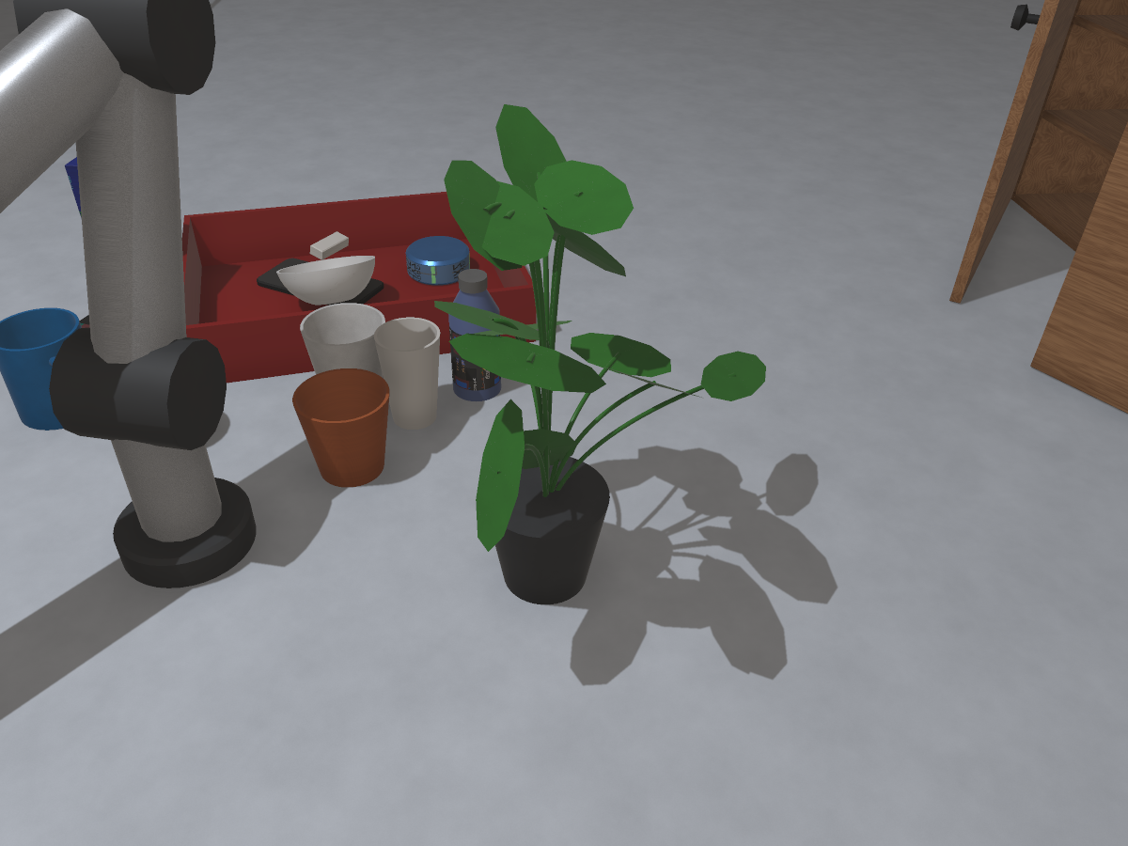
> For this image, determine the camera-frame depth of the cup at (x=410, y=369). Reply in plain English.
90.4 centimeters from the camera.
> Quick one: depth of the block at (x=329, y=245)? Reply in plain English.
The camera is 117.6 centimeters from the block at (x=329, y=245).
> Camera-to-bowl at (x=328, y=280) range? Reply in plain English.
107.0 centimeters from the camera.
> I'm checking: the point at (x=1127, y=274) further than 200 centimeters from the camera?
nope
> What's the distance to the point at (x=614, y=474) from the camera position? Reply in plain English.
The depth is 90.9 centimeters.
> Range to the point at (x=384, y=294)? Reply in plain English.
The camera is 118.3 centimeters from the point at (x=384, y=294).
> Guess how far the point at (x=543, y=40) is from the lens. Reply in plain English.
I'd estimate 220.9 centimeters.
